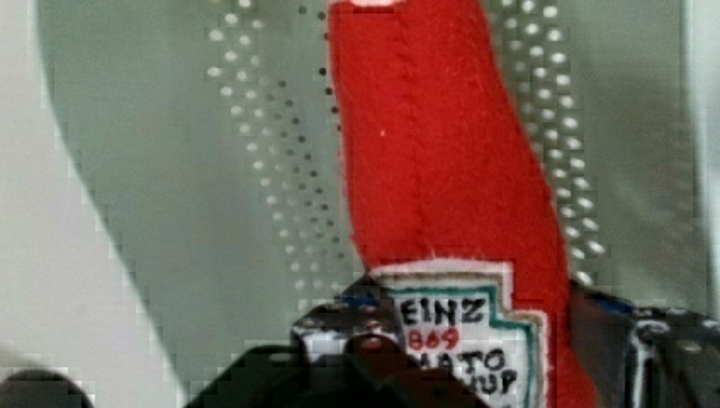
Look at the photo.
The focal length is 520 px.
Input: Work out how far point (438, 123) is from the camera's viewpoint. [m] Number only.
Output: 0.168
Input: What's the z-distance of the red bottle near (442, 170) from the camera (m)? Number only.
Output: 0.169
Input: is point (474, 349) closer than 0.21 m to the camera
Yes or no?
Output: yes
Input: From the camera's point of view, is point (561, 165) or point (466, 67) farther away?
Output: point (561, 165)
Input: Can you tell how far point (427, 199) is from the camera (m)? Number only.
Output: 0.169
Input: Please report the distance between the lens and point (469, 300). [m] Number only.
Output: 0.169
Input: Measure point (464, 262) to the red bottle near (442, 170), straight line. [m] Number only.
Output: 0.031
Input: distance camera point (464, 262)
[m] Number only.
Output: 0.170
